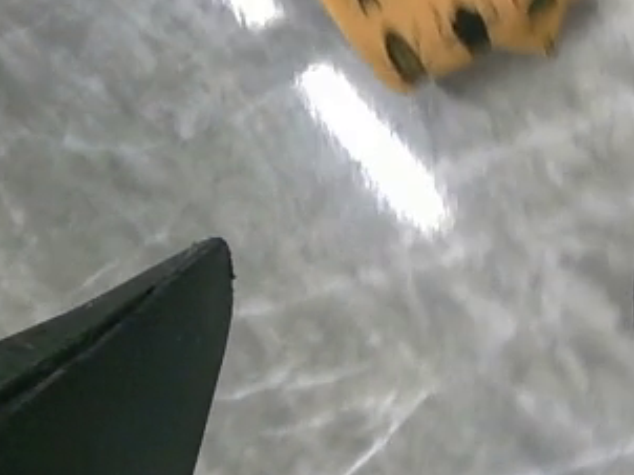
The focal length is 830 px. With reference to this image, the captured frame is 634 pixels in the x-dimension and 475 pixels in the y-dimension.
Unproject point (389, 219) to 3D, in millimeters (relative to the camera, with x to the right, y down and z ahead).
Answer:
(25, -6, 286)

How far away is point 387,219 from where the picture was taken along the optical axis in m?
0.286

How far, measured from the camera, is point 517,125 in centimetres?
26.4

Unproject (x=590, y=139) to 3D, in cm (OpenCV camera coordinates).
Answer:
(8.8, -3.1, 25.4)

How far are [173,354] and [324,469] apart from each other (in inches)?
7.58

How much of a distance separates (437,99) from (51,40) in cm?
16.0

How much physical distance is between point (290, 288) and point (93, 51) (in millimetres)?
121

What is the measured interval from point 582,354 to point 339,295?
87mm

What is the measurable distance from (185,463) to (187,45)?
0.209m

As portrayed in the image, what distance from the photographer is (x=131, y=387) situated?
11.3 cm

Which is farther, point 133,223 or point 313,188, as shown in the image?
point 133,223

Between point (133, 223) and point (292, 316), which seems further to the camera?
point (133, 223)

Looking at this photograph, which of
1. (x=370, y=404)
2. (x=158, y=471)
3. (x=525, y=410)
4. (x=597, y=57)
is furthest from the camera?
(x=370, y=404)

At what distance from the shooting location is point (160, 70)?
0.319m

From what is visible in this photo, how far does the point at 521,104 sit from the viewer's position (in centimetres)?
26.2

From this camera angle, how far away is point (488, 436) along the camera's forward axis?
0.916 feet

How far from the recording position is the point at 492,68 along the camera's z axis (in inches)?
10.44

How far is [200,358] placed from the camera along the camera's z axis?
0.139 meters

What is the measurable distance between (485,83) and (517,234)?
2.02 inches

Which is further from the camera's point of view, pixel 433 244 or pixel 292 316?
pixel 292 316

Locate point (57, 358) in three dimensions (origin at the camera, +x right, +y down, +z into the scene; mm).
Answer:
(-28, 13, 99)

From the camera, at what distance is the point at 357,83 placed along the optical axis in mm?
286

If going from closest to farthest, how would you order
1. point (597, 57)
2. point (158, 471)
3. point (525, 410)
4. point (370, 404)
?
point (158, 471), point (597, 57), point (525, 410), point (370, 404)
